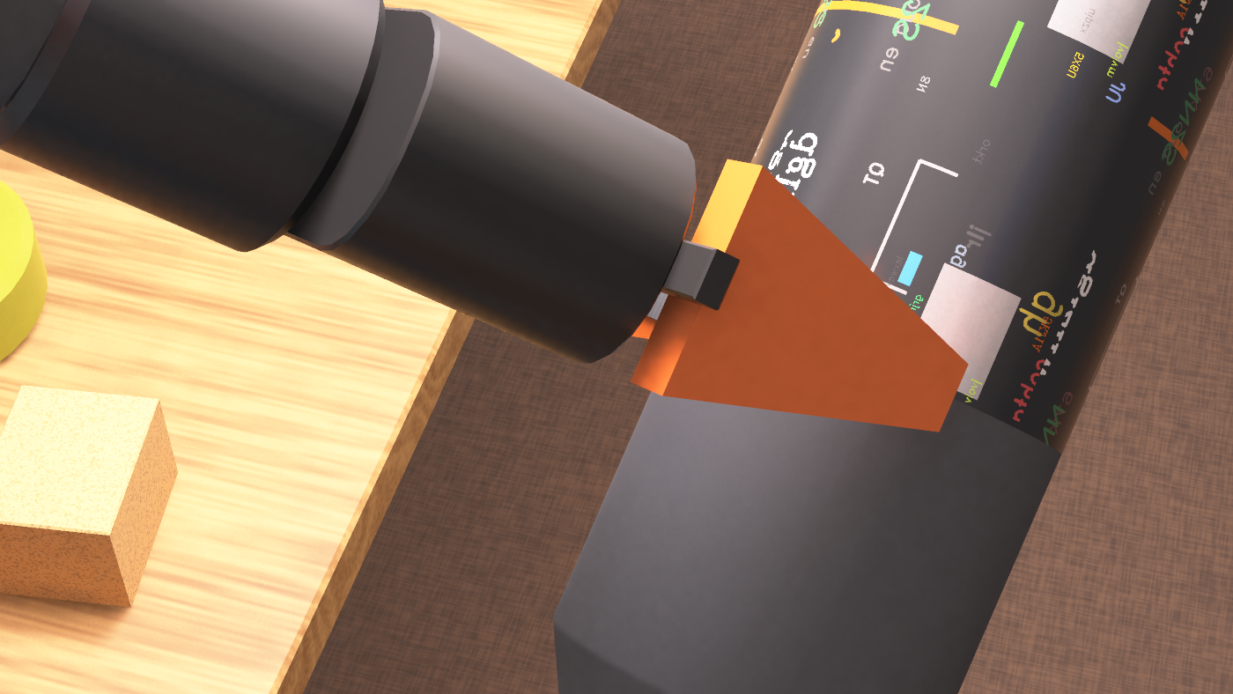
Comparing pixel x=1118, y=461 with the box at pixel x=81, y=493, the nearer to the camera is the box at pixel x=81, y=493.
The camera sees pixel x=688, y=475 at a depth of 43 cm.
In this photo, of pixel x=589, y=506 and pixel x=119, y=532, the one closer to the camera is pixel x=119, y=532.
